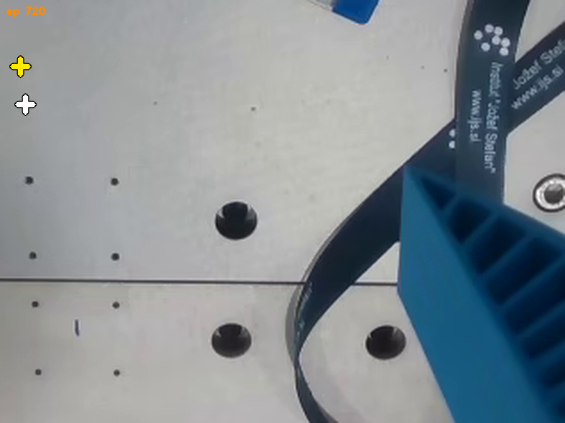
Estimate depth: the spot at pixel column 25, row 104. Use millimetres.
432mm
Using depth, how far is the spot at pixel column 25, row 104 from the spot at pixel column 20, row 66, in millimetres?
16mm
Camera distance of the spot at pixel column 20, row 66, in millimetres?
425mm
